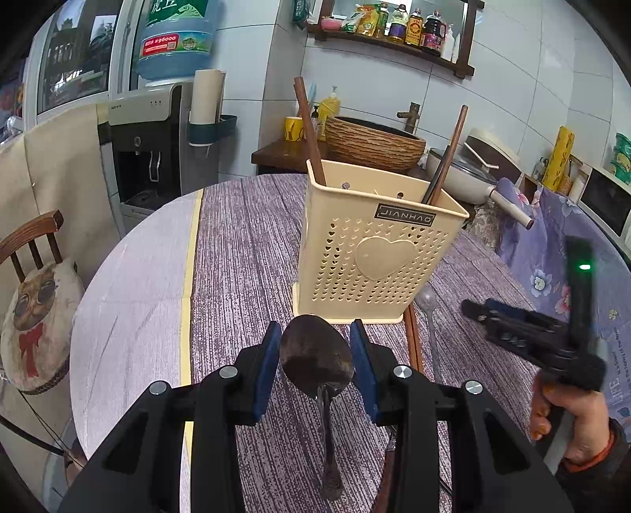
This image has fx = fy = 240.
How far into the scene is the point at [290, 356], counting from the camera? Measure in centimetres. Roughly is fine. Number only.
10
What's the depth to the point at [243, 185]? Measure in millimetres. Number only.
498
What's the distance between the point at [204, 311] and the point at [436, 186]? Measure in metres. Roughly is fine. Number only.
0.28
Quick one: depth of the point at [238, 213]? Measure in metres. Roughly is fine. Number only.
0.40
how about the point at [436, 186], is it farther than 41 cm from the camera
No.
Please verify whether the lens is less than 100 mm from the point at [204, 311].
No.
